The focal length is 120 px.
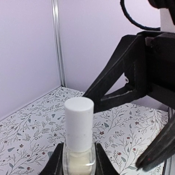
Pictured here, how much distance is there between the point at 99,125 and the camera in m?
0.501

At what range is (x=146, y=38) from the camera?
0.359 feet

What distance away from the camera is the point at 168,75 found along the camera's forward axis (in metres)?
0.099

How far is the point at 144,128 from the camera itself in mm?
460

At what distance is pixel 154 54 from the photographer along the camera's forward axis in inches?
3.88

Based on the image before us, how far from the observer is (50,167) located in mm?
59

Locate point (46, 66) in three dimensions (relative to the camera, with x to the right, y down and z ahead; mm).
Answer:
(-265, -134, 768)

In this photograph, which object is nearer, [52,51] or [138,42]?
[138,42]

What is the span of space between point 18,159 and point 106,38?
68.4 cm

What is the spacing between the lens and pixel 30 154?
1.173ft

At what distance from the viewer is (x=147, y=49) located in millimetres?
112

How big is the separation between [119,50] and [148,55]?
36 millimetres

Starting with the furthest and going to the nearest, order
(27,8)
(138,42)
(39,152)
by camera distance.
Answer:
1. (27,8)
2. (39,152)
3. (138,42)

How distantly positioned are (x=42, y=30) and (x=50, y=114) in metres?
0.502

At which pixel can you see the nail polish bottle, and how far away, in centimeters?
(79, 155), 6.6 centimeters

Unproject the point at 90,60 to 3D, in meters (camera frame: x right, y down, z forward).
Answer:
(0.019, -0.159, 0.738)

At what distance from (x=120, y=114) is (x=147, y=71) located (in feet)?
1.535

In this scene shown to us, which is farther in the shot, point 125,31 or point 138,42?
point 125,31
